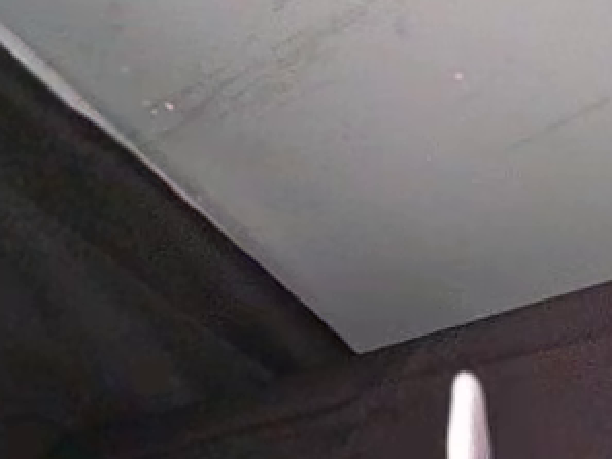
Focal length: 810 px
Input: Need depth of the point at (108,175) from the camera. In inches, please. Number only.
Output: 38.5
Input: As seen in the photo, which lies farther from the camera: the point at (207,311) or the point at (602,112)?
Output: point at (207,311)
Input: What's the depth to the point at (542,95)? In inches, please. Number only.
Output: 28.8
Input: For this image, determine the depth of the point at (194,280). In inches, please. Number only.
Output: 40.4
